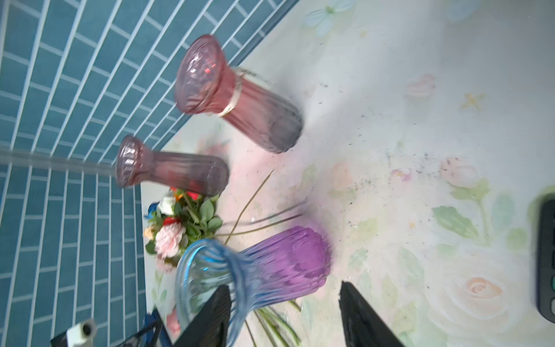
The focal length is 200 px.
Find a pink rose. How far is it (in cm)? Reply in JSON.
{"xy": [168, 236], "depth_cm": 45.4}
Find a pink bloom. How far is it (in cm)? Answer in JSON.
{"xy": [172, 323], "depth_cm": 59.0}
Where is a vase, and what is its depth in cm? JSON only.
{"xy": [212, 90], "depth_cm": 24.4}
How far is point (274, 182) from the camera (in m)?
0.43
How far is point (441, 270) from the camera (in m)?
0.26
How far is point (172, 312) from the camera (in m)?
0.60
